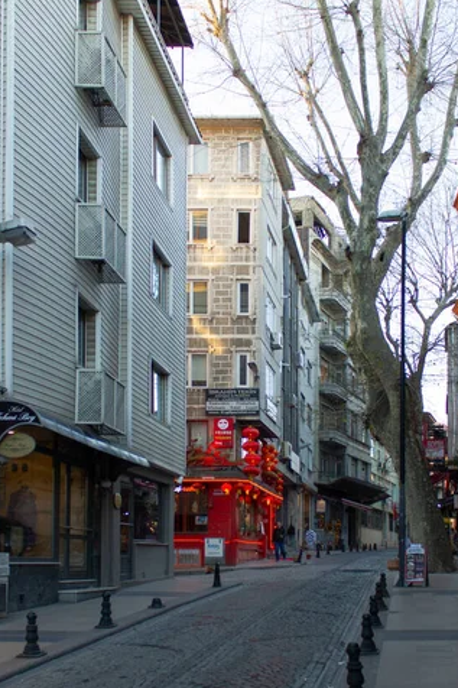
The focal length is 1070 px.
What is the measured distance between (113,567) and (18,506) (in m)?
6.29

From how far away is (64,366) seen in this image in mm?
20363

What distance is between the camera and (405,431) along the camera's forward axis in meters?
26.4

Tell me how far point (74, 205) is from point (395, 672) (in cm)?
1299

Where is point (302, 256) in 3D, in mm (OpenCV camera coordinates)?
(4456, -5285, 64920)

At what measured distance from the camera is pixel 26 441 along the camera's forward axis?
16.2 m

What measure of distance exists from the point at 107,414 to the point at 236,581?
7965 millimetres

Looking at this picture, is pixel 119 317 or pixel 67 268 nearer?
pixel 67 268

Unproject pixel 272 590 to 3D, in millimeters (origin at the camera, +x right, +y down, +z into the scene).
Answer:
(949, 5393, 23459)

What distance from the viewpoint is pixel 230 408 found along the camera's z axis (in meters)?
42.5

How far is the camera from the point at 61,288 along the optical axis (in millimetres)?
20261

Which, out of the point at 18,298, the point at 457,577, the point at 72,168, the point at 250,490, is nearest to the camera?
the point at 18,298

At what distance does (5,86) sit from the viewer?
17.7m

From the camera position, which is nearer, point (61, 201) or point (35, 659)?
point (35, 659)

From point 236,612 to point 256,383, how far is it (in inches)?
1008

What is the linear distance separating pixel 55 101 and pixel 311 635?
11.1m

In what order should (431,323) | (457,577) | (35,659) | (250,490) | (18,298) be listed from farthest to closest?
(250,490) → (431,323) → (457,577) → (18,298) → (35,659)

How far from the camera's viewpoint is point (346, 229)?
26.4 meters

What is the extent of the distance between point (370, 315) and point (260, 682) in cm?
1647

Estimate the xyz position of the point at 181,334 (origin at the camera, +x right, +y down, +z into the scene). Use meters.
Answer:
(-1.45, -0.28, 32.56)

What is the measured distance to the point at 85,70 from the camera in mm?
21849

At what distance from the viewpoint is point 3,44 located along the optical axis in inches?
701

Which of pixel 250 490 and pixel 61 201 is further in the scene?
pixel 250 490
